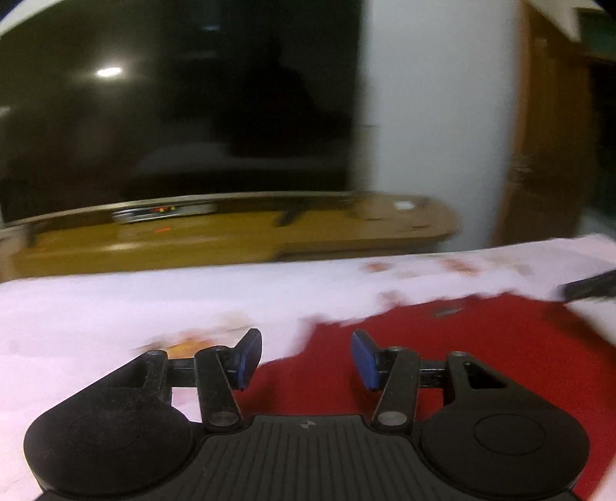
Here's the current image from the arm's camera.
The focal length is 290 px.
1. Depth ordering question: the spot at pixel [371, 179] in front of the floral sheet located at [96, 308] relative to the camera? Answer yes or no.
no
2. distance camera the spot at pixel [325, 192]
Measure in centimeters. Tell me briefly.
The depth of the spot at pixel [325, 192] is 80.2 cm.
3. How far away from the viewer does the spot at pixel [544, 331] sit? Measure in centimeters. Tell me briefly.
Measured from the camera, the spot at pixel [544, 331] is 24.7 cm away.
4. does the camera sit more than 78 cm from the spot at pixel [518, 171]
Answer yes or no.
yes
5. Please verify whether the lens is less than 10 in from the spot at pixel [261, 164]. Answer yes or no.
no
